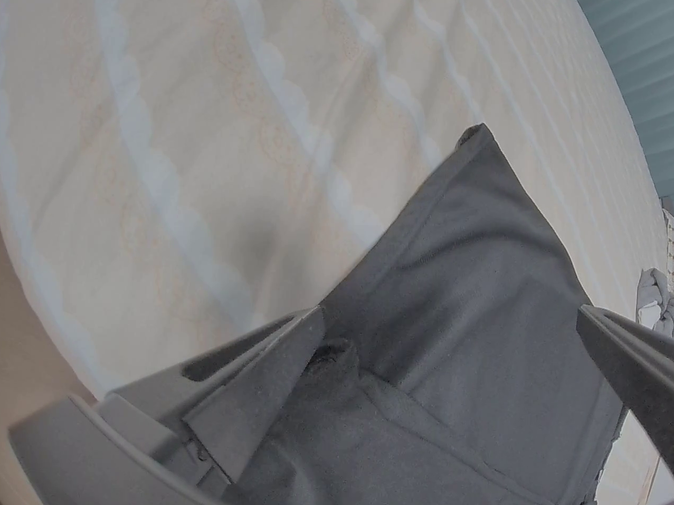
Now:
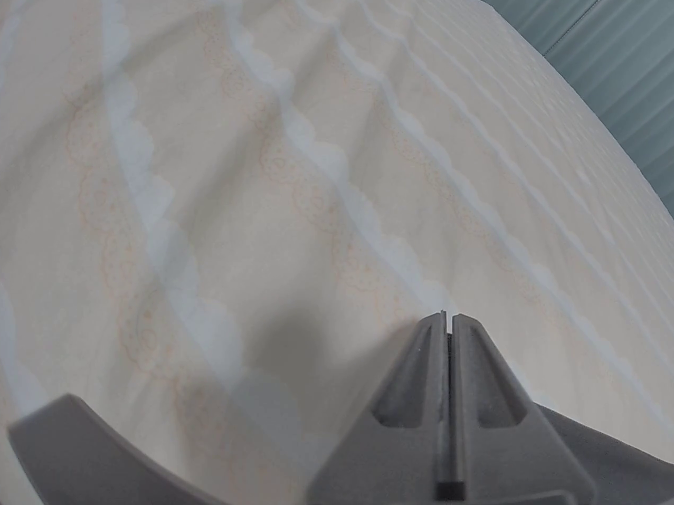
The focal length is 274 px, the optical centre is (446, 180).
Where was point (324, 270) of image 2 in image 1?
[435, 78]
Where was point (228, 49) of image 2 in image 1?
out of view
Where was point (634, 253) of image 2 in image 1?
[596, 163]
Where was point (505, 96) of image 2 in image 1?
[529, 22]
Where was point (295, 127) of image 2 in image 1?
[419, 10]
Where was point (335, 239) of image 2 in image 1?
[439, 68]
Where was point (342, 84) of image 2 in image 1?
out of view
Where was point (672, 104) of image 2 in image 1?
out of view
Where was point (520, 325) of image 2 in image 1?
[512, 145]
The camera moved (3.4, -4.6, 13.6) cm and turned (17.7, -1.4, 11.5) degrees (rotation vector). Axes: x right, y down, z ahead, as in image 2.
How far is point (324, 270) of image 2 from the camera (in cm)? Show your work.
Same point in image 1: (435, 78)
Lens distortion: too large to triangulate
Depth by eye ~ 9.8 cm
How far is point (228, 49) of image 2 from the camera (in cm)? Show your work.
Same point in image 1: out of view, so can't triangulate
Depth by eye ~ 12.3 cm
